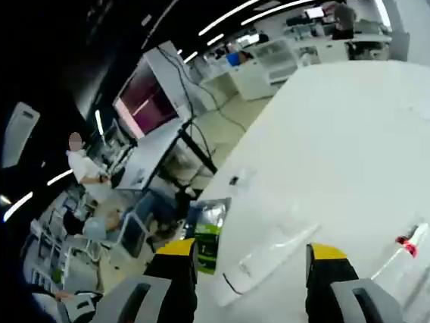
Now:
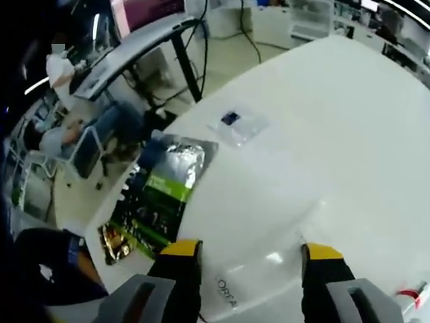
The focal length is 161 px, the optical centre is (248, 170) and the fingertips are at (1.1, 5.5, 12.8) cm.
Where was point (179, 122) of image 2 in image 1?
[205, 192]
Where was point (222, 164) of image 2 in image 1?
[236, 208]
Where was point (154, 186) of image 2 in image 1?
[199, 232]
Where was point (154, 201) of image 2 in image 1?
[201, 239]
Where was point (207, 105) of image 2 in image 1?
[221, 173]
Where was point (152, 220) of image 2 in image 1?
[202, 250]
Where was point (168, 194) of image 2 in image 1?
[208, 233]
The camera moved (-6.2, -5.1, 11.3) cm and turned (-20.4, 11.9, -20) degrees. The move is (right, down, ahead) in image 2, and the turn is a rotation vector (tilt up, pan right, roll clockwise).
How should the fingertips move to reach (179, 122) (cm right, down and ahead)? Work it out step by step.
In image 1: (205, 192)
Lens distortion: too large to triangulate
Depth ≈ 22.7 cm
Right of the camera ≈ -10.8 cm
Down from the camera ≈ -7.5 cm
From the fingertips = (right, down, depth) - fingertips = (-10.8, -7.5, 22.7) - (1.1, 5.5, 12.8) = (-11.9, -13.0, 9.9) cm
Between the fingers? no
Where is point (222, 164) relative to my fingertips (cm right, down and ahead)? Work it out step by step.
In image 1: (236, 208)
Lens distortion: too large to triangulate
Depth ≈ 18.5 cm
Right of the camera = (x - centre x) × depth / focal length = (222 - 248) × 18.5 / 161 = -3.0 cm
Down from the camera = (y - centre y) × depth / focal length = (164 - 170) × 18.5 / 161 = -0.7 cm
From the fingertips = (right, down, depth) - fingertips = (-3.0, -0.7, 18.5) - (1.1, 5.5, 12.8) = (-4.1, -6.2, 5.7) cm
Between the fingers? no
